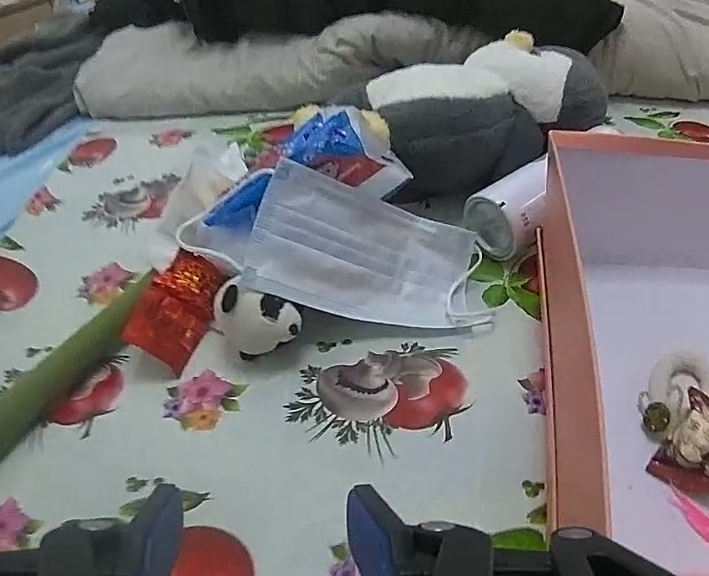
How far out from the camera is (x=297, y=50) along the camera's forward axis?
2.574 ft

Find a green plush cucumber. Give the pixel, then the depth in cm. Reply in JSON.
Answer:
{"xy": [37, 394], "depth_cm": 42.3}

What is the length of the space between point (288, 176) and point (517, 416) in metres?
0.228

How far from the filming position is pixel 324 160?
1.470 feet

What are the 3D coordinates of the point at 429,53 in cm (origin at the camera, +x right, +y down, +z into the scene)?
(9.6, -28.5, 72.4)

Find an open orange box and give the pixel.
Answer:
(557, 352)

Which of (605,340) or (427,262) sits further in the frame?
(427,262)

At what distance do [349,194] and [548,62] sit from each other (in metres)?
0.284

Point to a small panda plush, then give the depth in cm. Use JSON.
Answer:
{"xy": [257, 322], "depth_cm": 43.0}

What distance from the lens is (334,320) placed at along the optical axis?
48.7cm

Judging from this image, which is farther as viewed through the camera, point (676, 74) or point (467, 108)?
point (676, 74)

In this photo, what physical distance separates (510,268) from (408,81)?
0.640ft

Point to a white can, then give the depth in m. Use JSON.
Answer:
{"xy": [506, 208], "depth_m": 0.493}

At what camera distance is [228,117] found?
77.1 centimetres

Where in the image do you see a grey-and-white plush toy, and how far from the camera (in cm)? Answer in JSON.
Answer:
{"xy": [481, 115], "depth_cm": 52.7}

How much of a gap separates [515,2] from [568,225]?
416mm

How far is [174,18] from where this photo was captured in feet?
3.022

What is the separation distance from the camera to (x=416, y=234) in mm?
498

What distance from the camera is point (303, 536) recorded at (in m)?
0.347

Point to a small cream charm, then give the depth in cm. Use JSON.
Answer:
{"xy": [688, 432], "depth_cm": 34.4}

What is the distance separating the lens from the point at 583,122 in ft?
1.916

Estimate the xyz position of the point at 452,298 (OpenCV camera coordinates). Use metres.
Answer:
(0.078, 0.007, 0.495)
